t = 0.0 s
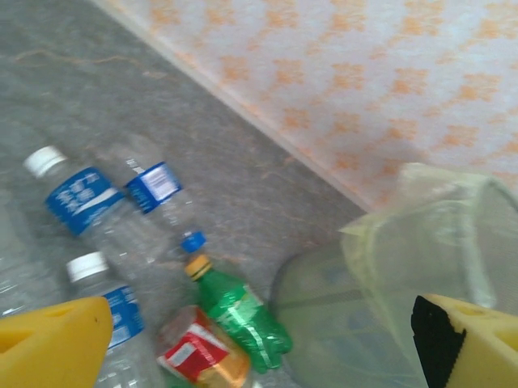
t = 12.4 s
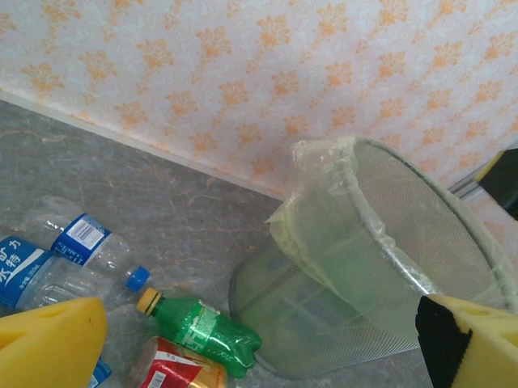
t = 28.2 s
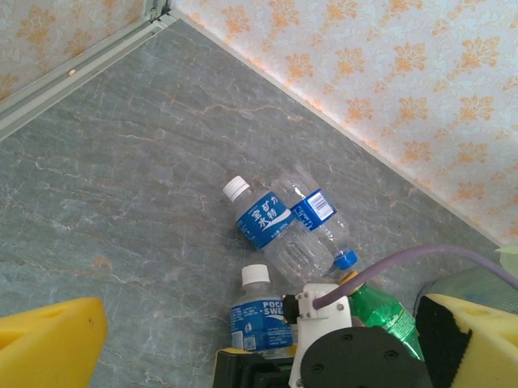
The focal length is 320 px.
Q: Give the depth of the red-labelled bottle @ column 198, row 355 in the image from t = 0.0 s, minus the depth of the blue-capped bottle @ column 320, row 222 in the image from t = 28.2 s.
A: -10.1 centimeters
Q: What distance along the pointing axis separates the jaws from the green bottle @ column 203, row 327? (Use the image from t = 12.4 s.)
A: 20.1 centimeters
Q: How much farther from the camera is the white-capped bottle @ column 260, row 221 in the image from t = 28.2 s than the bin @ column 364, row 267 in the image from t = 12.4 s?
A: 9.2 centimeters
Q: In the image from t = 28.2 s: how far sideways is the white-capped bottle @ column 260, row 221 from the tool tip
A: right: 0.2 centimeters
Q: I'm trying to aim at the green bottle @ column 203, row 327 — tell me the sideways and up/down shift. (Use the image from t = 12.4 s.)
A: left: 6.7 centimeters; down: 23.6 centimeters
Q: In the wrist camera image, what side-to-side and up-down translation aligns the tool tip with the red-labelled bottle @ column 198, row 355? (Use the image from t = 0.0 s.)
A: left: 6.0 centimeters; down: 21.4 centimeters
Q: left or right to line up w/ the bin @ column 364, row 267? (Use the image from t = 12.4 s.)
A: right
